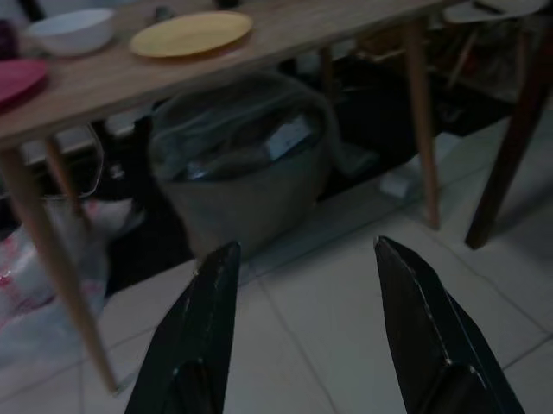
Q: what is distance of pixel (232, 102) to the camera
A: 95.6 cm
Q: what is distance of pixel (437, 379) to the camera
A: 6.8 cm
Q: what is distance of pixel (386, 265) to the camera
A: 9.9 cm
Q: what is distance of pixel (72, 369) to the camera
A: 89.5 cm
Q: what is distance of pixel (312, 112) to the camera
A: 91.9 cm
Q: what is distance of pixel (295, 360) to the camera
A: 84.8 cm
